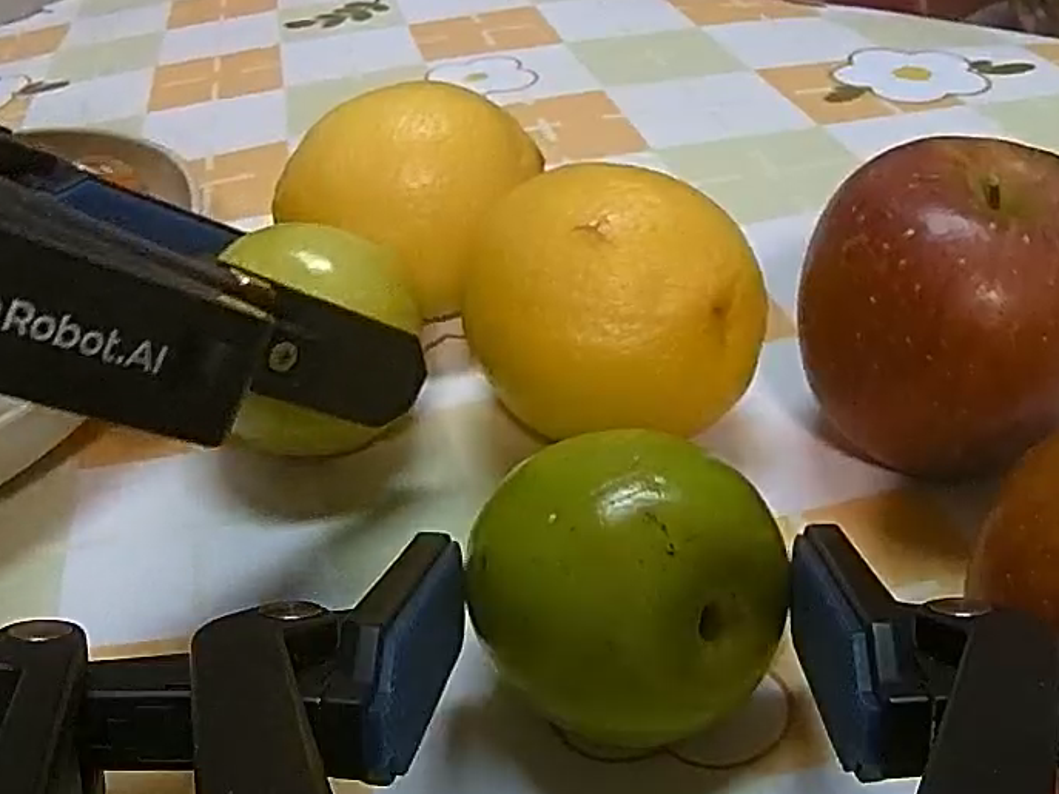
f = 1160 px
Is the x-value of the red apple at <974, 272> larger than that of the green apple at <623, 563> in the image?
yes

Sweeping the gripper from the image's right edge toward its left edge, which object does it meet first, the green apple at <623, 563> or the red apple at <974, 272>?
the red apple

